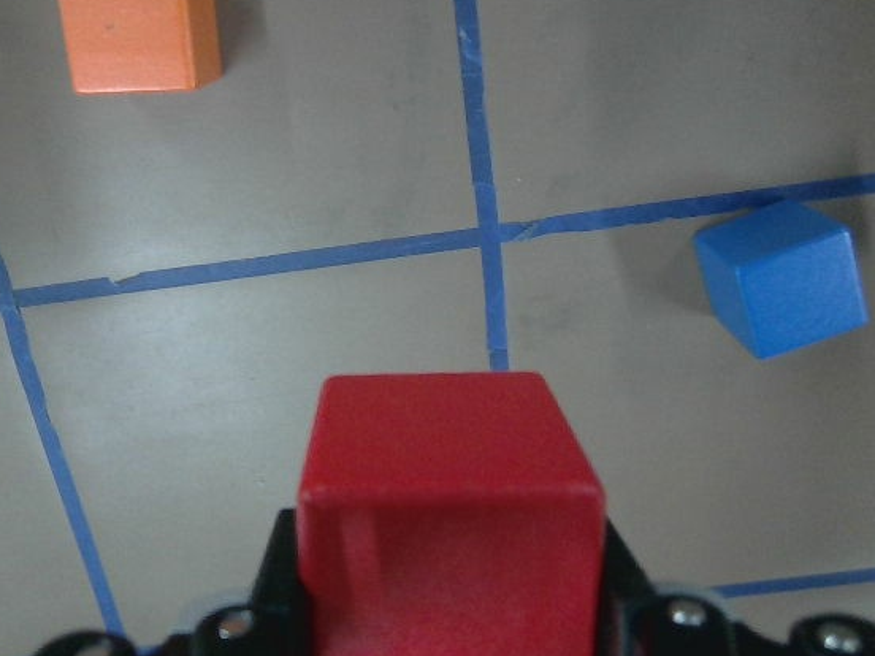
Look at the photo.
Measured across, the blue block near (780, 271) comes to 6.5 cm.
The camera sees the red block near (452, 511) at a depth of 12.0 cm.
